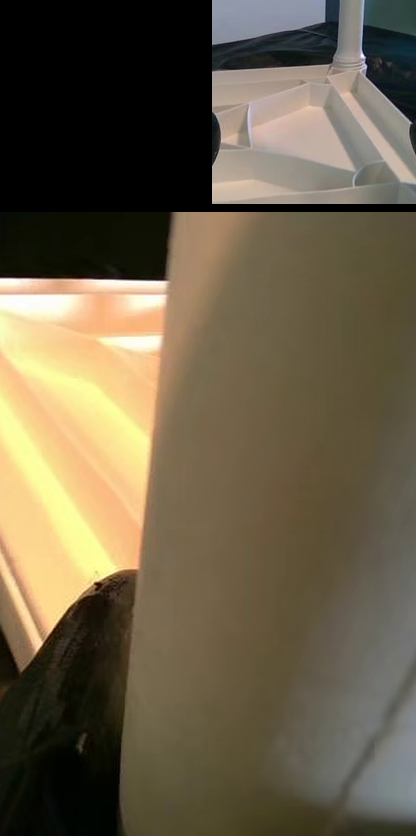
Need depth of pixel x=245, y=85 from the camera. A rough figure will do.
~42 centimetres
Find which of pixel x=386, y=176 and the ribbed underside at x=302, y=132 lies farther from the camera.
The ribbed underside at x=302, y=132
distance from camera to pixel x=364, y=139? A rough figure will do.
~32 centimetres
Tell me the distance from the viewpoint to pixel x=238, y=59. A rough figure will do.
~58 centimetres
I'd like the distance from the camera to pixel x=322, y=93. A rough figure will do.
~43 centimetres
From the camera's viewpoint, is pixel x=288, y=38 closer in than pixel x=350, y=203? Answer yes or no.
No
